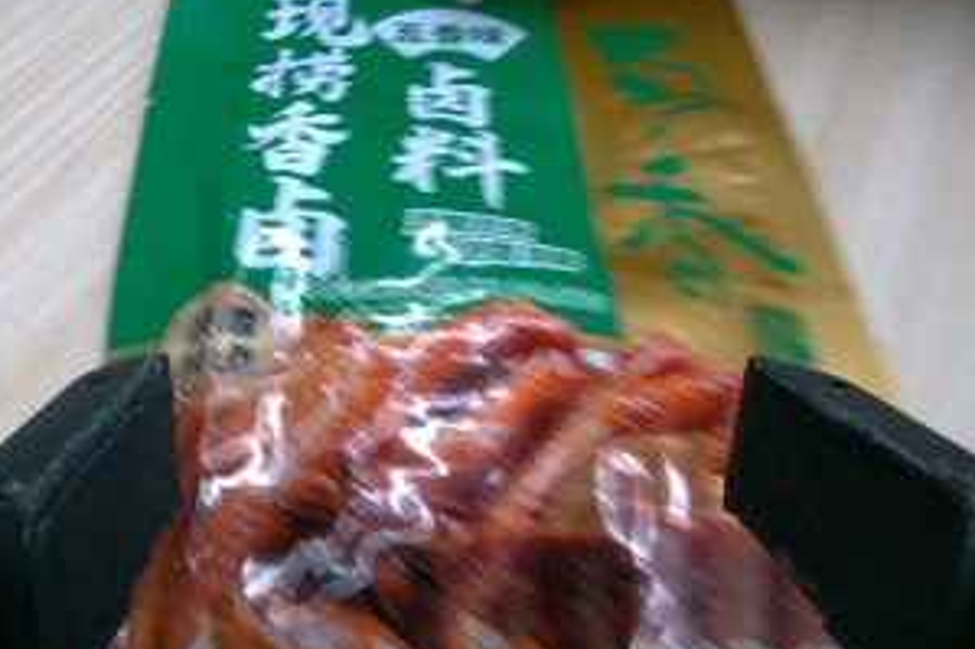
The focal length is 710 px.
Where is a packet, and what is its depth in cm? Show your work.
Pixel: (474, 236)
Edges: (112, 347), (869, 347)
Apparent size = 869 − 112 = 757 px
Physical size ≈ 15.8 cm
Distance = focal length × physical size ÷ apparent size = 710 × 15.8 ÷ 757 = 14.8 cm
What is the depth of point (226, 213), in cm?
14.8
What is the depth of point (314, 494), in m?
0.116
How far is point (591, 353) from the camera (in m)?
0.133
